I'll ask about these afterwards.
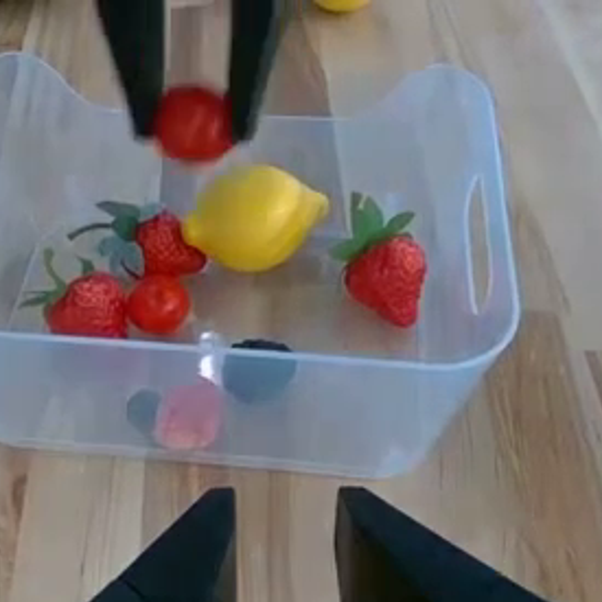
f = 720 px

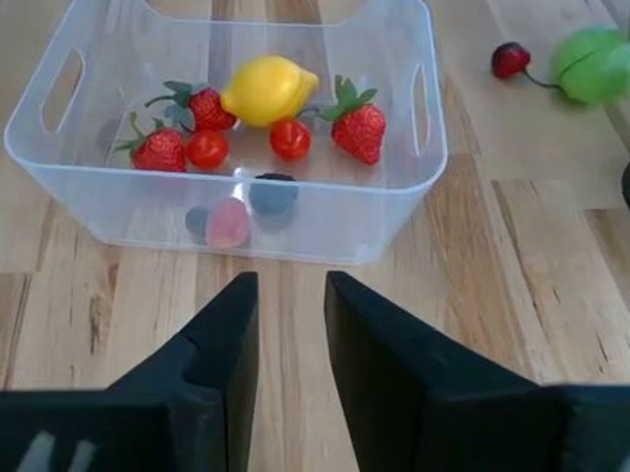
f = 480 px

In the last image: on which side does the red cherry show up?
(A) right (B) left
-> A
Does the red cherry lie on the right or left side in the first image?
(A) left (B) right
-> A
